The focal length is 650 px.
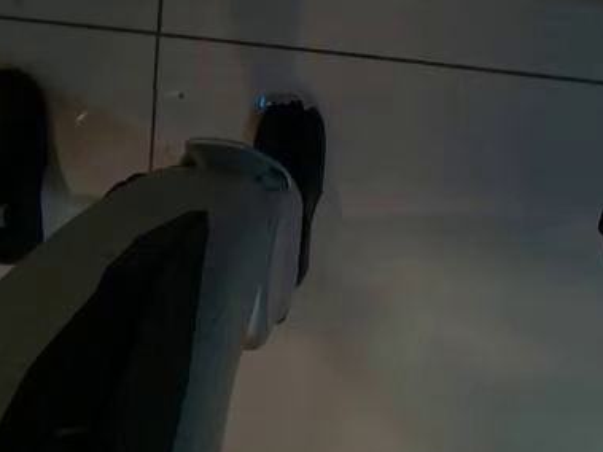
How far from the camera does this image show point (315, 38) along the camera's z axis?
23.05 inches

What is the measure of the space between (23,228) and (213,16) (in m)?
0.271

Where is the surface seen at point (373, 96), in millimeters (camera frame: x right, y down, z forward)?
(67, -122, 590)

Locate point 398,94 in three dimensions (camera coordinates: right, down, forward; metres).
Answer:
(0.091, -0.123, 0.587)

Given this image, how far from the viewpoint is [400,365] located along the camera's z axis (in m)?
0.638

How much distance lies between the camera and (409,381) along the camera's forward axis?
641 millimetres

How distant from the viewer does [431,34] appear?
0.574m

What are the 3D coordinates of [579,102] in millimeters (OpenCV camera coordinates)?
(260, -115, 575)

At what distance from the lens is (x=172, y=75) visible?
60.2 centimetres

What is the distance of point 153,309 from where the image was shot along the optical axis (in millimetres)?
82

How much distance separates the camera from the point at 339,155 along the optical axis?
0.603m

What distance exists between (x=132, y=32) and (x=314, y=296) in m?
0.306

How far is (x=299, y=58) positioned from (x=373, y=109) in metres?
0.084

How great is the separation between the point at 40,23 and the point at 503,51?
0.438m

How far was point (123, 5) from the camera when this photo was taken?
1.959 ft

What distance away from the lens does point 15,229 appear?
0.624 metres

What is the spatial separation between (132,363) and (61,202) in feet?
1.931

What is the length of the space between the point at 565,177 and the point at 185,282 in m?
0.562
